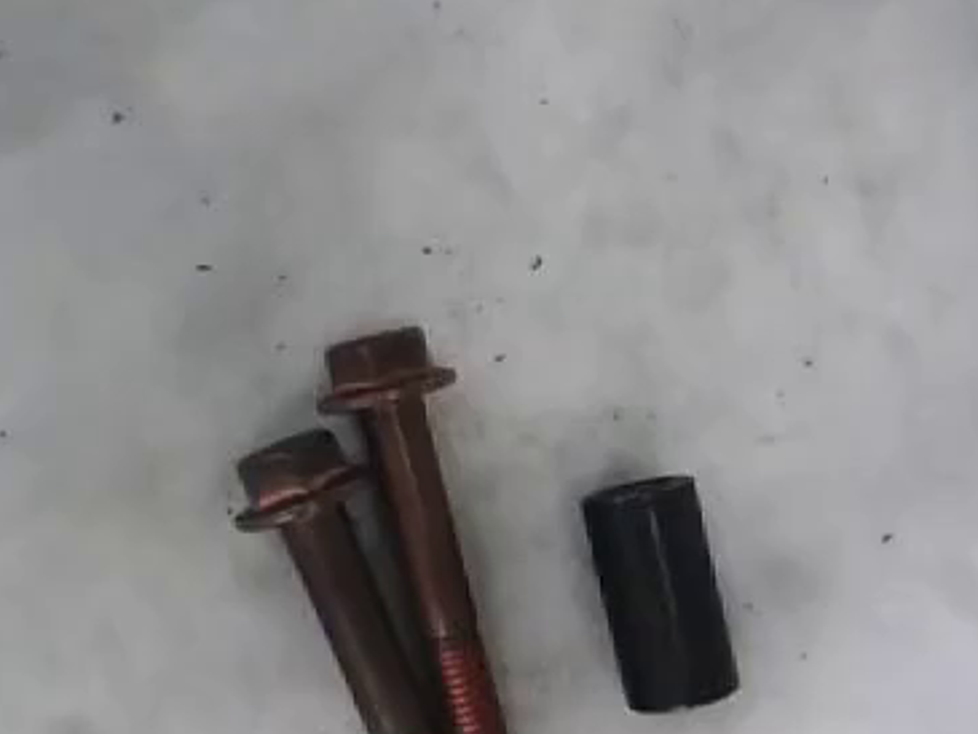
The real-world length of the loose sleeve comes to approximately 35 mm.
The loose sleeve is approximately 17 mm in width.
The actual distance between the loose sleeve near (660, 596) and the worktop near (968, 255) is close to 84 mm.
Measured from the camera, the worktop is 227 mm away.
